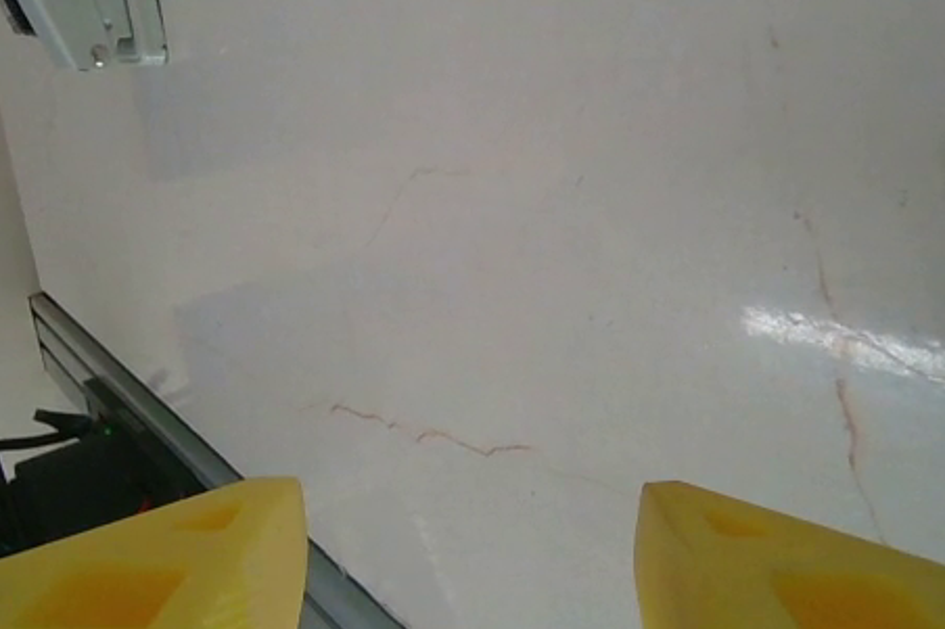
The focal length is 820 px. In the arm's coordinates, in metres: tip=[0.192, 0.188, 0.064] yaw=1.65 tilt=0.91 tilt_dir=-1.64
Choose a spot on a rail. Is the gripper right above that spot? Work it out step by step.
Rail: at (130, 402)
Where the gripper would land: (753, 367)
Error right in the image: about -0.389 m
Error up in the image: about -0.200 m
Image right, in the arm's axes = (cos(yaw), sin(yaw)) = (cos(1.65), sin(1.65)) = (-0.079, 0.997)
Image up, in the arm's axes = (-sin(yaw), cos(yaw)) = (-0.997, -0.079)
Move = error right * image right + error up * image up = -0.389 * (-0.079, 0.997) + (-0.200) * (-0.997, -0.079) = (0.230, -0.372) m
Target = tip + move = (0.192, 0.188) + (0.230, -0.372) = (0.422, -0.184) m
Distance to move = sqrt(0.230^2 + (-0.372)^2) = 0.437 m
Lined up (within 0.02 m)? 0.437 >= 0.02, so no
